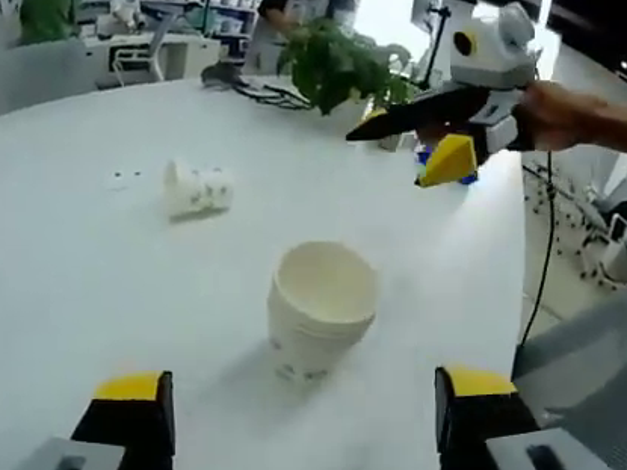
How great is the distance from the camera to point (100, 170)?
0.44m

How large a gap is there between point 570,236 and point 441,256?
391.3cm

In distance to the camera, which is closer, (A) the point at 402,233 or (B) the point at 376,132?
(B) the point at 376,132

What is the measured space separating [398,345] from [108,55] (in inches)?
112.93

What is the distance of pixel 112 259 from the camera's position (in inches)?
12.18

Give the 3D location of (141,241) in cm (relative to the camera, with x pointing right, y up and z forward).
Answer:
(-20.6, -0.8, 34.5)

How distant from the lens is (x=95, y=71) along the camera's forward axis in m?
1.90

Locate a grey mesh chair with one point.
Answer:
(596, 392)

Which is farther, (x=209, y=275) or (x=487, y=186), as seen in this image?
(x=487, y=186)

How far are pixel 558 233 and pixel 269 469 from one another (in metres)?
4.03

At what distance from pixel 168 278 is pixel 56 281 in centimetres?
13.2

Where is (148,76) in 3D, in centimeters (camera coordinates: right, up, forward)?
(-130.9, 126.4, 208.6)

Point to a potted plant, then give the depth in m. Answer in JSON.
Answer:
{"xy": [330, 67], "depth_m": 0.687}

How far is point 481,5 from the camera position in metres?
3.89

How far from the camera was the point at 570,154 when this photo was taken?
12.069ft

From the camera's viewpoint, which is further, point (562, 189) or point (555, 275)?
point (562, 189)

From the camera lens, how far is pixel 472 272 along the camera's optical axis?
459 millimetres

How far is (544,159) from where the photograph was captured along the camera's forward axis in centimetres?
391.5

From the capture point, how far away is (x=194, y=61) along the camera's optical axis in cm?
263.5

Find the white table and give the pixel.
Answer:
(21, 301)
